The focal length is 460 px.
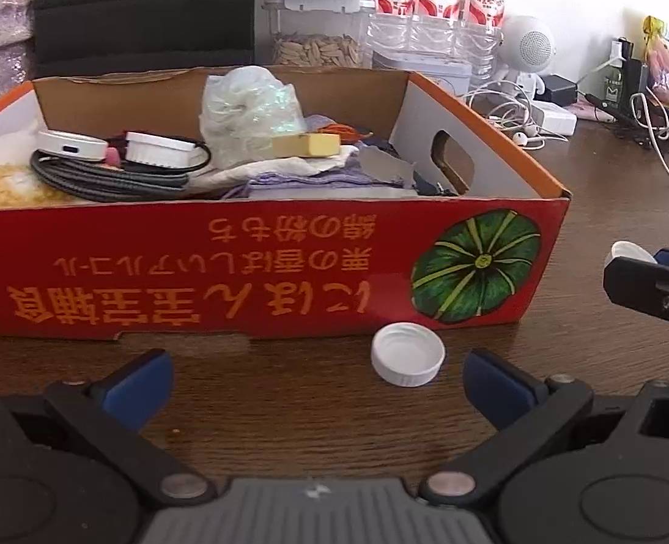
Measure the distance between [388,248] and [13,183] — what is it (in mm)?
179

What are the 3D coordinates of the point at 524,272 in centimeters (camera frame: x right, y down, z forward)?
(8.5, 0.1, 19.4)

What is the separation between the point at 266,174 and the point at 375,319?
8.6cm

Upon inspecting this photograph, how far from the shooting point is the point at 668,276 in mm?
126

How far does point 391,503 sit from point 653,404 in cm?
6.2

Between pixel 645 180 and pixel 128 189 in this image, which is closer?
pixel 128 189

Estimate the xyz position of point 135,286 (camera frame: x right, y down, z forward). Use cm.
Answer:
(-7.6, 0.6, 16.4)

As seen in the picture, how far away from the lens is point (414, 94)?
34.2 centimetres

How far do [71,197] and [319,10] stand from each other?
13.57 inches

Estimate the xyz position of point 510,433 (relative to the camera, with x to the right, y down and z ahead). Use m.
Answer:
(0.032, 0.030, 0.075)

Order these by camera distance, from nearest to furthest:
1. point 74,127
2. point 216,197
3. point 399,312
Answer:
point 399,312 → point 216,197 → point 74,127

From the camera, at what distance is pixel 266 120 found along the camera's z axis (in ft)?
0.79

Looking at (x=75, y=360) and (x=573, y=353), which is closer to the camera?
(x=75, y=360)

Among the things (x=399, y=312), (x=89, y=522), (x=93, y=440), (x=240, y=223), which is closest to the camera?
(x=89, y=522)

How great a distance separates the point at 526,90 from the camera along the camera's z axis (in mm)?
563

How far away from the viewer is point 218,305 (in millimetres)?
177

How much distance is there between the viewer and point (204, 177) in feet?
0.81

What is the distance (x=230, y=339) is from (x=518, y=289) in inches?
5.18

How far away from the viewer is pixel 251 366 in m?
0.18

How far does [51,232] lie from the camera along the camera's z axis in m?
0.14

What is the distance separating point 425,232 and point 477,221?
22 mm

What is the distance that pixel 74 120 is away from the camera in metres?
0.33
